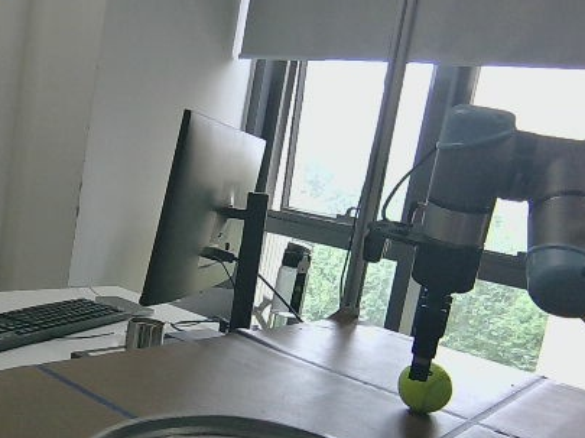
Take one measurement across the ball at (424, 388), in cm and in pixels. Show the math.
Physical size ≈ 6.4 cm
Edges: (400, 392), (451, 385)
Size in pixels = √((451 − 400)² + (392 − 385)²) = 51 px
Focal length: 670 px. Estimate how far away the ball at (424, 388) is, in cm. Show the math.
Distance from the camera = focal length × physical size / size in pixels = 670 × 6.4 / 51 = 84.1 cm
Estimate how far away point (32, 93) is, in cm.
256.1
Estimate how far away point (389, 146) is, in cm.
135.2
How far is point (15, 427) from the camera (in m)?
0.635
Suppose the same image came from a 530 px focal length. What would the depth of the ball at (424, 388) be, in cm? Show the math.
Distance from the camera = focal length × physical size / size in pixels = 530 × 6.4 / 51 = 66.5 cm
